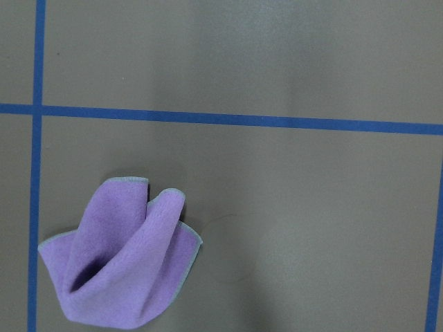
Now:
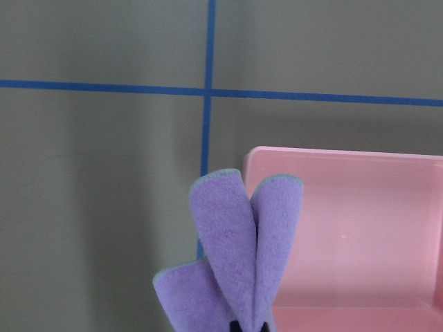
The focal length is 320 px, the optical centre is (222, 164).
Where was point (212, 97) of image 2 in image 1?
out of view
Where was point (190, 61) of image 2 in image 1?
[428, 85]
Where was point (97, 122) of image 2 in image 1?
[288, 170]
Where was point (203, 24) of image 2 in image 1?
out of view
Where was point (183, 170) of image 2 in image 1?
[407, 243]
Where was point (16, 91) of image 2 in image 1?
[182, 128]
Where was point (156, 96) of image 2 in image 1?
[374, 136]
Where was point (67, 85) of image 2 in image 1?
[249, 120]
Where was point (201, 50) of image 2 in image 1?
out of view
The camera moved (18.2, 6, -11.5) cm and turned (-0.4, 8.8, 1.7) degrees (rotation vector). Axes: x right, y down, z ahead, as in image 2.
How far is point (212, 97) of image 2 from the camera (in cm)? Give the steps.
In image 1: out of view, so can't triangulate
Depth by eye ≈ 43.6 cm
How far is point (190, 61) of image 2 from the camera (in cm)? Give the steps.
In image 1: (428, 85)
Lens distortion: small
Corrected for the turn = (428, 85) rotated by (0.4, -8.8, -1.7) degrees = (362, 84)
Disparity in x = 362 − 190 = 172 px
Pixels from centre = 362 − 222 = 140 px
Depth = (focal length × move right − pixels from centre × move ahead) ÷ disparity = (320 × 18.2 − 140 × (-11.5)) ÷ 172 = (5824 − (-1610)) ÷ 172 = 7434 ÷ 172 = 43.2 cm
